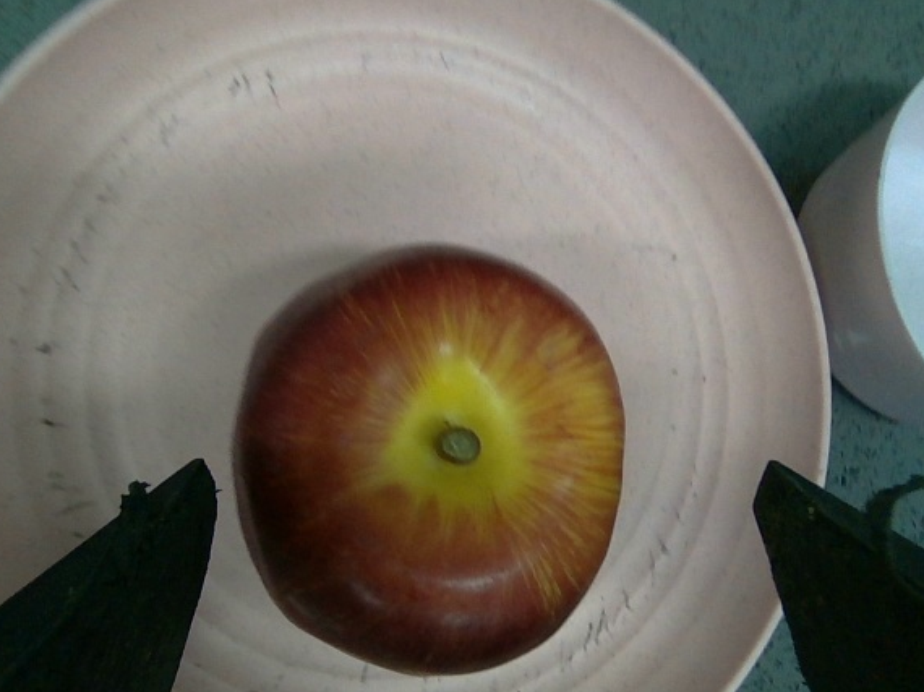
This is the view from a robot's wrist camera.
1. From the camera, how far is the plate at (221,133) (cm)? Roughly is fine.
17
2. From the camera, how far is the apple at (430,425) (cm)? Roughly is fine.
10
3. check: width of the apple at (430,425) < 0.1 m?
Yes.
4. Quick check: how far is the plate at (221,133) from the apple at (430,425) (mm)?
113
